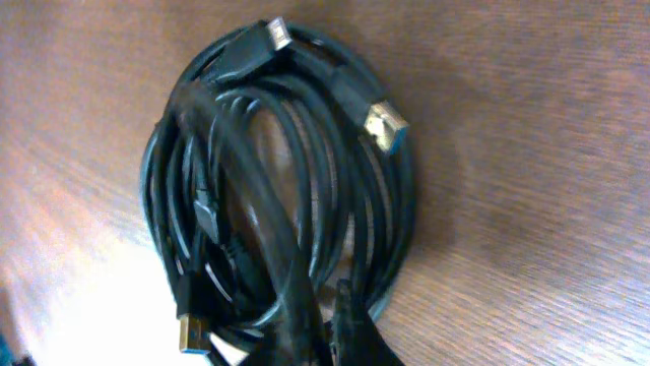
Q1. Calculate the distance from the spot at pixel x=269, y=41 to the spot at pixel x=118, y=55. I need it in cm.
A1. about 17.0 cm

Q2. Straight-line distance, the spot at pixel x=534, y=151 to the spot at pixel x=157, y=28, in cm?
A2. about 20.7 cm

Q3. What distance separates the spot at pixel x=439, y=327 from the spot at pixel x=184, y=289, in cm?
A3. about 10.0 cm

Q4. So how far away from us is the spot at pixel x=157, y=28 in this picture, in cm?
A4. about 19.6 cm

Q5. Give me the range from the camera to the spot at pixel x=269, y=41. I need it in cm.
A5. about 11.7 cm

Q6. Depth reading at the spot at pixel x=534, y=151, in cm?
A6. about 9.3 cm

